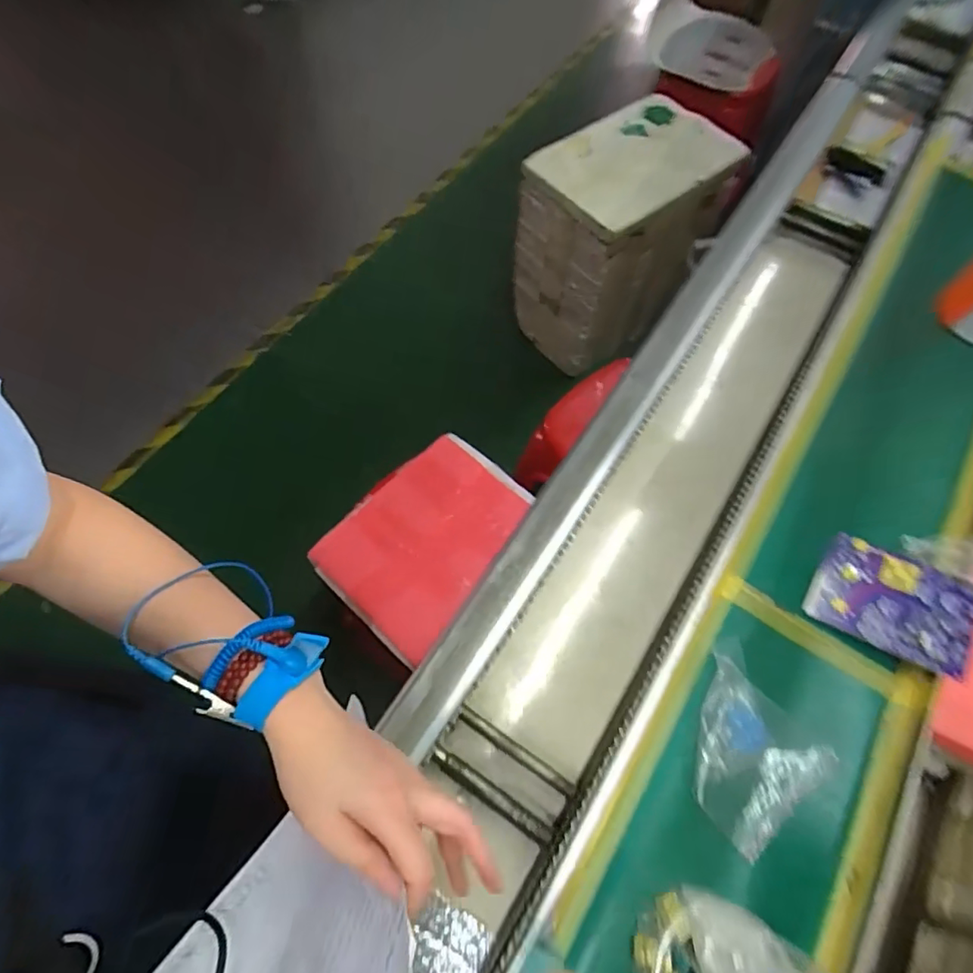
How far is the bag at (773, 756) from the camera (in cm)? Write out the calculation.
Opposite edges: (713, 653), (831, 777)
Actual span: about 14.0 cm
Span in the image = sqrt((831 - 713)^2 + (777 - 653)^2) = 171 px
Focal length: about 540 px
Distance = focal length * actual span / span in the image = 540 * 14.0 / 171 = 44.2 cm
